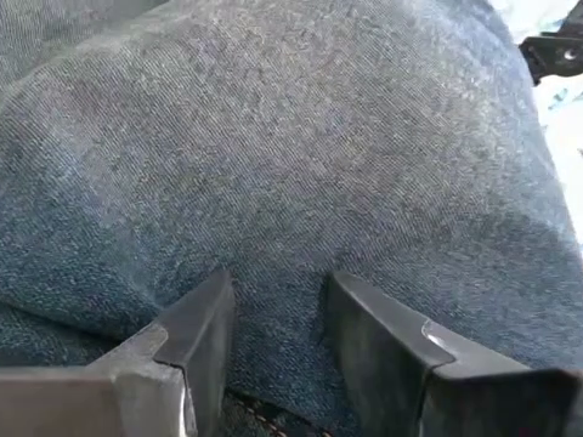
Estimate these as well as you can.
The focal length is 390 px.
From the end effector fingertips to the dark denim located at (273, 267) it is 0.7 cm.
